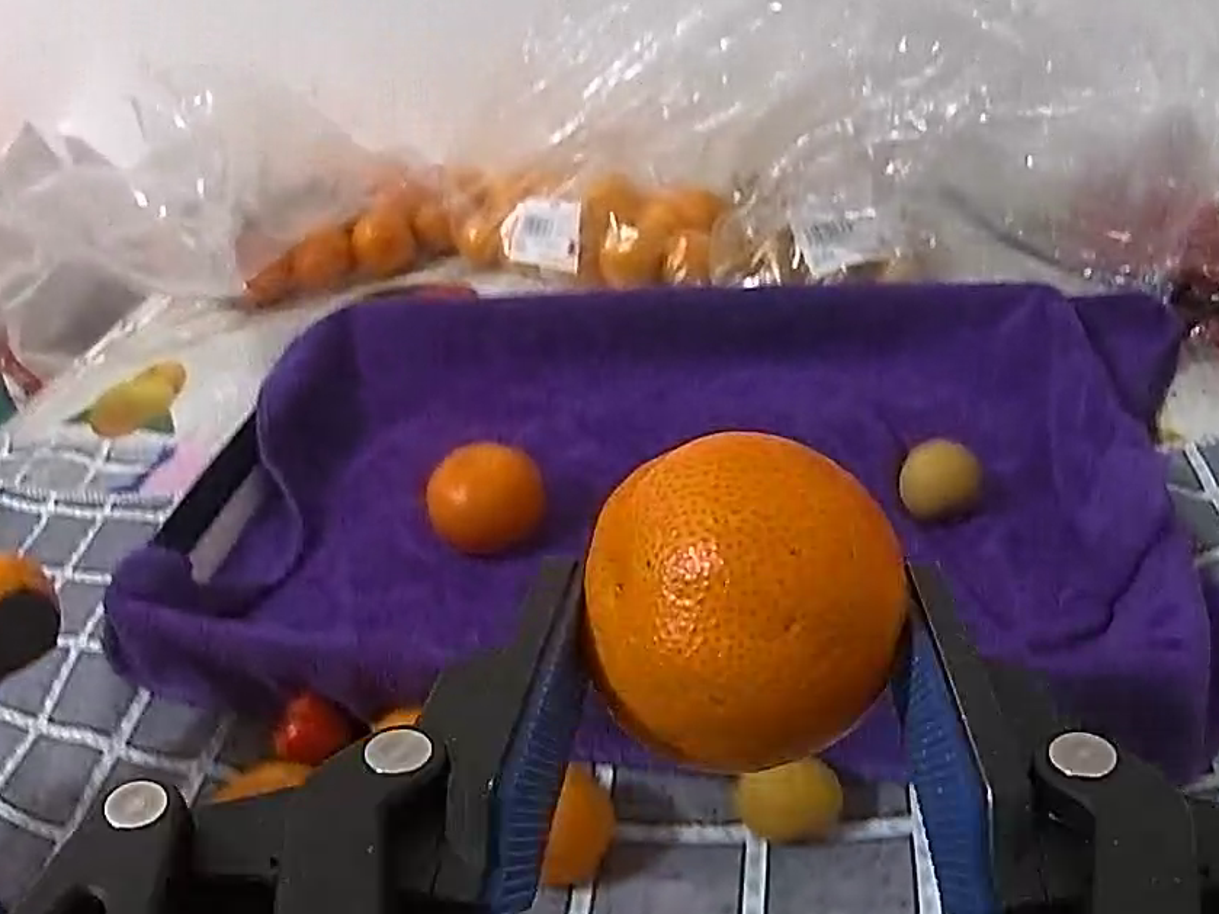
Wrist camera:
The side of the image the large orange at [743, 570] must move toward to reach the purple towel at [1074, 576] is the right.
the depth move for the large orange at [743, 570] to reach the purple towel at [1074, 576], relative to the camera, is farther
